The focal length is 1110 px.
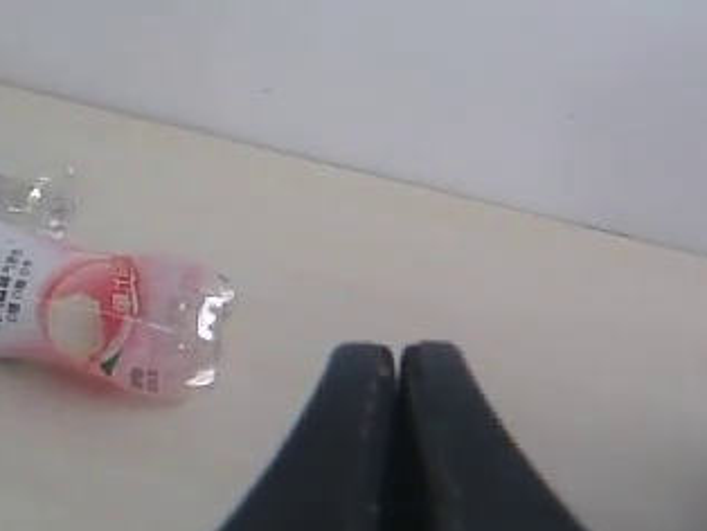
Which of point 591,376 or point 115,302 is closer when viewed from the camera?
point 115,302

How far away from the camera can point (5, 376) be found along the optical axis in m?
0.558

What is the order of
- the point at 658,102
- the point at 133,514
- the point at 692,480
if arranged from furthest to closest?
the point at 658,102 → the point at 692,480 → the point at 133,514

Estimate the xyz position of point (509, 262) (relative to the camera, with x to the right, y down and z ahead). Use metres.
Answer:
(0.101, -0.002, 0.720)

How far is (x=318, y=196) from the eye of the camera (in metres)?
0.745

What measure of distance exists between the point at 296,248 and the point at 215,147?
0.126 meters

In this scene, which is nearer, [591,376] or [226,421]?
[226,421]

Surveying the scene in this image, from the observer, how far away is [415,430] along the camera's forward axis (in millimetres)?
99

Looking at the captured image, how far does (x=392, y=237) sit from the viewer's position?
0.720 metres

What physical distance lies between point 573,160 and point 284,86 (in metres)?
0.204

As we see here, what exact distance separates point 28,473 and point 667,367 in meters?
0.359

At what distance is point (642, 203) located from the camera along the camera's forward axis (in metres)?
0.757

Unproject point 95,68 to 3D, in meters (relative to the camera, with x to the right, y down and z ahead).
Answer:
(-0.181, -0.138, 0.776)

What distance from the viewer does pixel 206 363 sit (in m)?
0.546

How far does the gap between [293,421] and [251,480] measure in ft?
0.148

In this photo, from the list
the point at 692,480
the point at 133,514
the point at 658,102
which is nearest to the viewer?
the point at 133,514

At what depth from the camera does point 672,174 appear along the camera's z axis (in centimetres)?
73.9

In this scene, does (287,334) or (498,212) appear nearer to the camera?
(287,334)

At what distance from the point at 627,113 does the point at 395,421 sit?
2.138ft

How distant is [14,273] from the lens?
53.2cm

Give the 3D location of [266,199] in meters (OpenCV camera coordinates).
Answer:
(-0.057, -0.044, 0.731)

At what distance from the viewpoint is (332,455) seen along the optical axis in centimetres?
9.4

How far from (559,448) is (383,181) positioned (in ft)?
0.850
